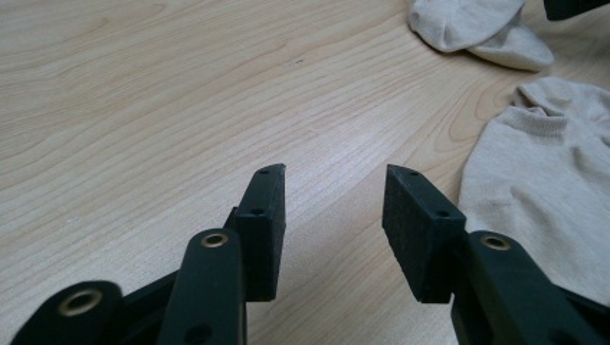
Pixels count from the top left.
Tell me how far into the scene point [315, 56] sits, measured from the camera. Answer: 22.1 centimeters
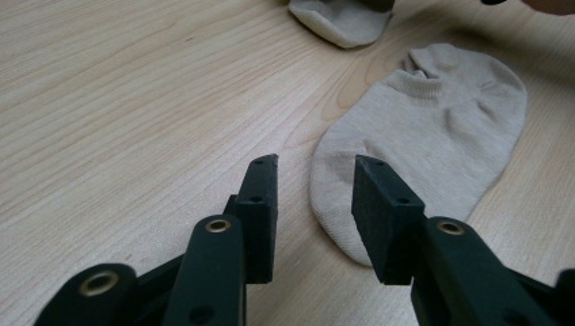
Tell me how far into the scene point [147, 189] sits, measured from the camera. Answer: 13.8 centimeters
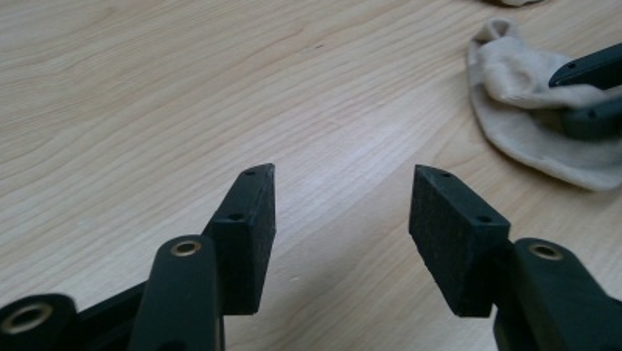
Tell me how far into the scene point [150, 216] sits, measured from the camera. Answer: 14.4 centimeters
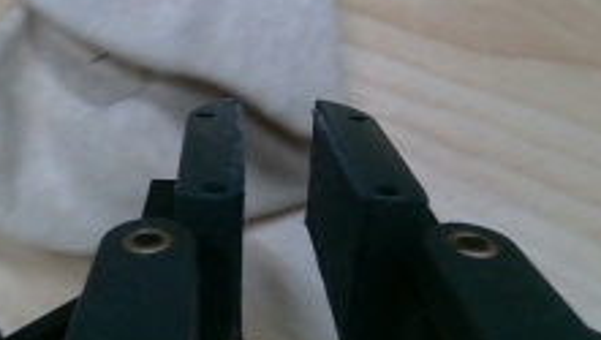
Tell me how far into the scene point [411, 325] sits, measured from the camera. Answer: 7.8 centimeters
